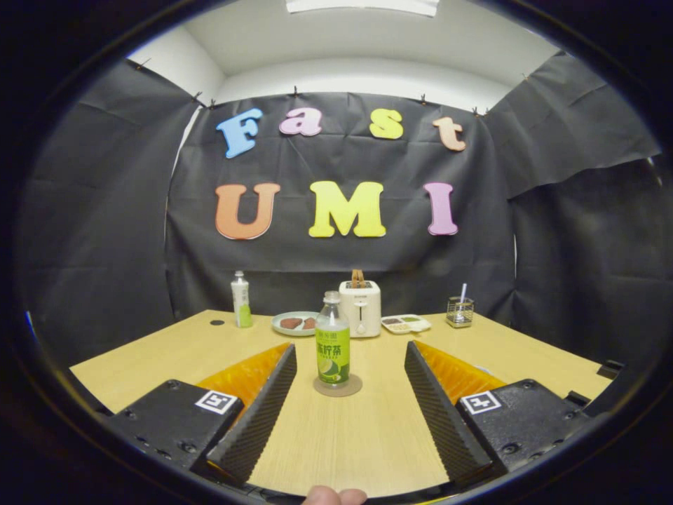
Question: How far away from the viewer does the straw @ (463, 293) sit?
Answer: Roughly 69.0 cm.

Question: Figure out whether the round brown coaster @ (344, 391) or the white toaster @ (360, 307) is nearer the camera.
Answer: The round brown coaster.

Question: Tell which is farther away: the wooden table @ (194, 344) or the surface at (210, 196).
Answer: The surface at (210, 196).

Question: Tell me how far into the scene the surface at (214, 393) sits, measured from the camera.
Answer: Roughly 6.8 cm.

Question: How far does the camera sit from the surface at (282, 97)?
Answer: Roughly 96.9 cm.

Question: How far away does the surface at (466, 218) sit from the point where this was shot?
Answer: Roughly 98.1 cm.

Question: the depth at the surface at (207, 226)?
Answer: Roughly 90.0 cm.

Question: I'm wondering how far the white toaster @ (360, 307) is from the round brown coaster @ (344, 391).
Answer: Roughly 30.0 cm.

